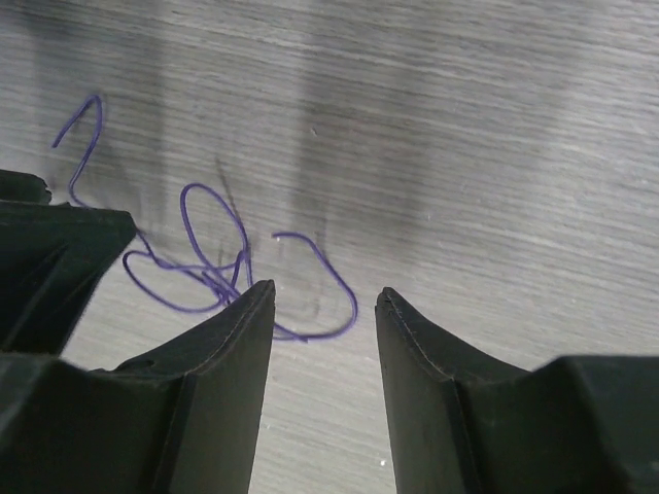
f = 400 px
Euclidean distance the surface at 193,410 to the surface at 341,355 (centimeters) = 14.5
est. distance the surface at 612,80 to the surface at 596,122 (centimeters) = 1.3
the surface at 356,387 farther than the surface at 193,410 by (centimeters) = 14.6
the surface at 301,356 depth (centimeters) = 21.0
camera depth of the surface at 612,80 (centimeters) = 12.8
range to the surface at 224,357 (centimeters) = 8.2
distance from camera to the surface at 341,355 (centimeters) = 20.3
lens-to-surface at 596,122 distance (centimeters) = 13.4
